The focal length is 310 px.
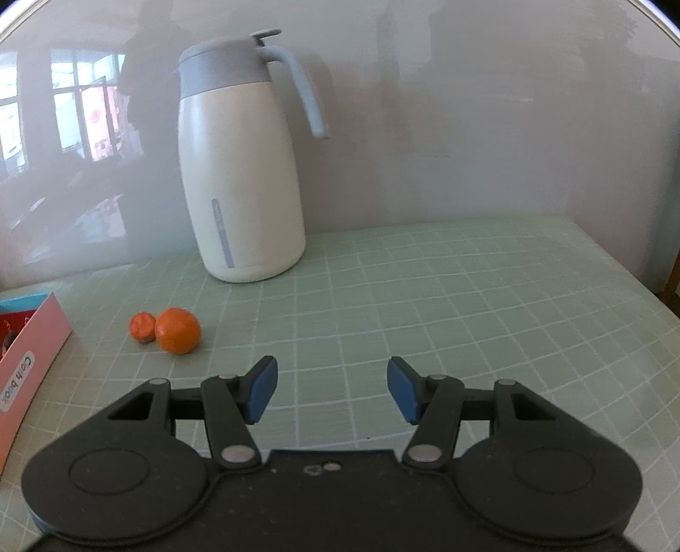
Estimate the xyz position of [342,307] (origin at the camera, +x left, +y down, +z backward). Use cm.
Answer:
(-1.0, 1.8, -29.6)

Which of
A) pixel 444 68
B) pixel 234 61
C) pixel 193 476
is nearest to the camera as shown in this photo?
pixel 193 476

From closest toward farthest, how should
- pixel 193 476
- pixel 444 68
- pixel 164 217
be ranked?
1. pixel 193 476
2. pixel 444 68
3. pixel 164 217

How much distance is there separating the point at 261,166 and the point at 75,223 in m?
0.40

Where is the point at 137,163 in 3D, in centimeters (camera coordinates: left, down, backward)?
(28.3, -18.3, -37.3)

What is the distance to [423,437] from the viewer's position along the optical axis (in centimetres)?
6.2

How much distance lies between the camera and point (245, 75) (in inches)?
9.53

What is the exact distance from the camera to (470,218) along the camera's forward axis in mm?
447

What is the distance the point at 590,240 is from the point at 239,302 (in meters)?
0.52

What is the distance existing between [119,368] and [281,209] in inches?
8.99

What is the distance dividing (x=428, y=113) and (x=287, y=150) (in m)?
0.21

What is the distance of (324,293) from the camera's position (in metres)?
0.32

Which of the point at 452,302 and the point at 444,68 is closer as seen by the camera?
the point at 452,302

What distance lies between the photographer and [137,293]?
0.35m

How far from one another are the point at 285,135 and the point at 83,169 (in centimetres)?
35.6

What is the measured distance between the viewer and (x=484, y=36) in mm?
299

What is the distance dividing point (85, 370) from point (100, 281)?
20.4 cm

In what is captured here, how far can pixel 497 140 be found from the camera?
1.266 feet

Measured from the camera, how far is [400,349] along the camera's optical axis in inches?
9.62

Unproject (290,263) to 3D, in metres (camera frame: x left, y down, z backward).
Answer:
(0.045, -0.028, -0.353)

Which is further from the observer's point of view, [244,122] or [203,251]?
[203,251]

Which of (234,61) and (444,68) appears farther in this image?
(444,68)

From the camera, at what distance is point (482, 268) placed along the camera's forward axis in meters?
0.33
